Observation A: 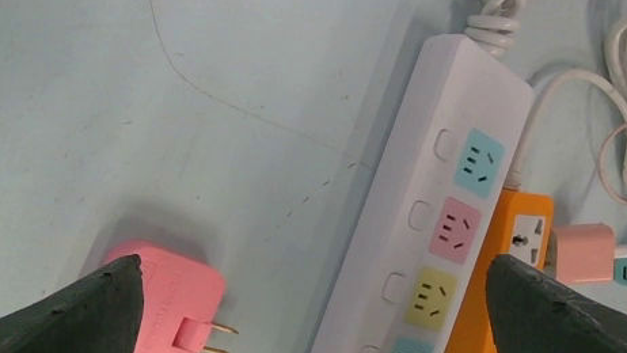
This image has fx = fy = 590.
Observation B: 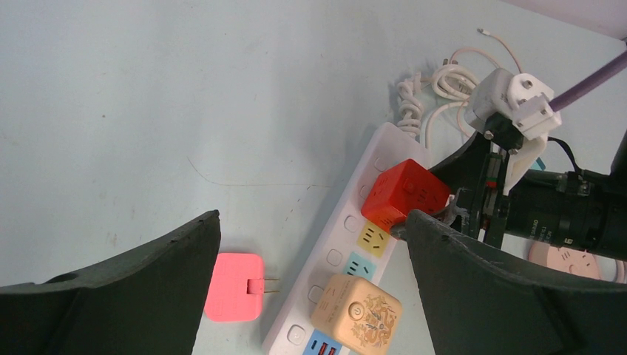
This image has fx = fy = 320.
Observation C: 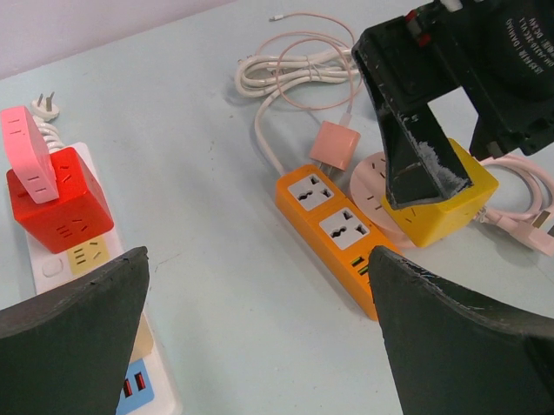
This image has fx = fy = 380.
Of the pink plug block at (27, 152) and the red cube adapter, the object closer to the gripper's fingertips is the pink plug block.
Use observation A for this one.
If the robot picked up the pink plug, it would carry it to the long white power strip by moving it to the right in the frame.
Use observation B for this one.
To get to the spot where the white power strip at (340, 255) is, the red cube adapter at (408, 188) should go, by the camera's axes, 2.5 inches left, 2.8 inches down and 1.1 inches forward.
